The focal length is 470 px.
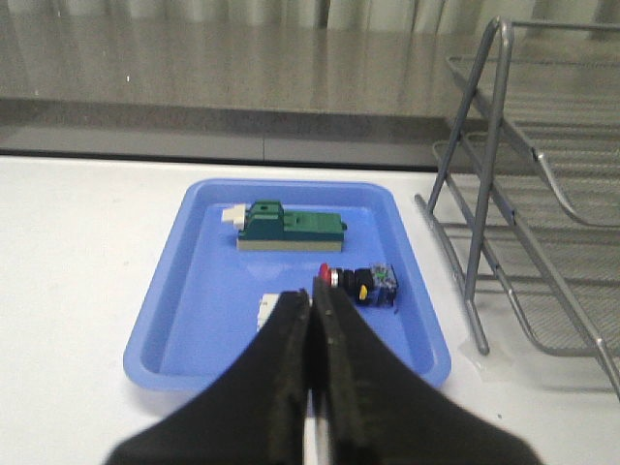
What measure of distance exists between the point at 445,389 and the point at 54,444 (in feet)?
1.004

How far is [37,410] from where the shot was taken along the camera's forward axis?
369 millimetres

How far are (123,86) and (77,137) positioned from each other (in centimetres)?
10.3

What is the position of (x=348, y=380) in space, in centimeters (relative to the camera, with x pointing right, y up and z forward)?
(0.6, -2.6, 7.4)

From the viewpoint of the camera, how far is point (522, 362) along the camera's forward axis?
0.433 m

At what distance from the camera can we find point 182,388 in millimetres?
359

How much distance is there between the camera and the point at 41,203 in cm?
61.4

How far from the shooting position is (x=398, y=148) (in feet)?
2.380

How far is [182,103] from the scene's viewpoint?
68.5 cm

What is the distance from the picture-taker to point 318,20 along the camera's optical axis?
1.221 metres

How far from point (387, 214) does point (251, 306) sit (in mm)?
209

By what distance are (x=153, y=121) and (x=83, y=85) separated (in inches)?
5.47

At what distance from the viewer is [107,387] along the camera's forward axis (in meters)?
0.390

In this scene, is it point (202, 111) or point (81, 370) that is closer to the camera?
point (81, 370)

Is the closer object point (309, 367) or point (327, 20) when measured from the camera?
point (309, 367)

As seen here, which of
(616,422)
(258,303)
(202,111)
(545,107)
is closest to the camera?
(616,422)

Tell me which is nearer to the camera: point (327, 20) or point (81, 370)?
point (81, 370)

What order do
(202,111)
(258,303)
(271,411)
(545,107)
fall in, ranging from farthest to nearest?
(202,111) > (545,107) > (258,303) > (271,411)

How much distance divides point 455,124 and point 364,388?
19.53 inches

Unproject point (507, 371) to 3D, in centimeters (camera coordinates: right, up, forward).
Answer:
(17.4, -14.2, 42.4)

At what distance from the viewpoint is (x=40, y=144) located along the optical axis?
71.5 centimetres

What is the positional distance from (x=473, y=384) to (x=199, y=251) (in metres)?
0.314

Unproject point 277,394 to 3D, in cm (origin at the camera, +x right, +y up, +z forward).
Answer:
(-0.5, -2.7, 7.1)
